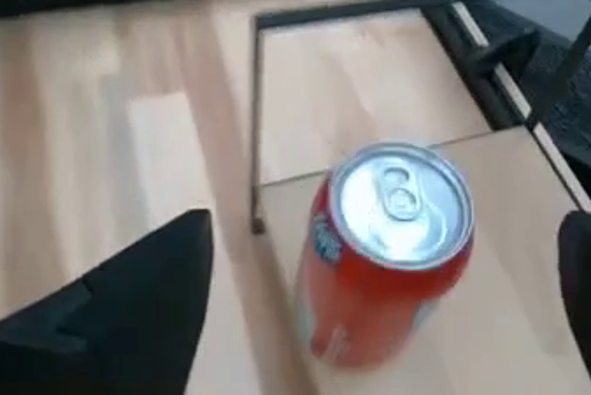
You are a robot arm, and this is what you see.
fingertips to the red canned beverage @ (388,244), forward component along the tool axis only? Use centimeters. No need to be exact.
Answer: The red canned beverage @ (388,244) is 9 cm ahead.
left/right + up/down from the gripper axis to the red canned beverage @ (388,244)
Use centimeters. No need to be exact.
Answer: To line the gripper up with the red canned beverage @ (388,244) in its own frame, it should move 1 cm right and 6 cm down.
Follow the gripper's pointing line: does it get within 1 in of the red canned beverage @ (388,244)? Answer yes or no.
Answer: No.
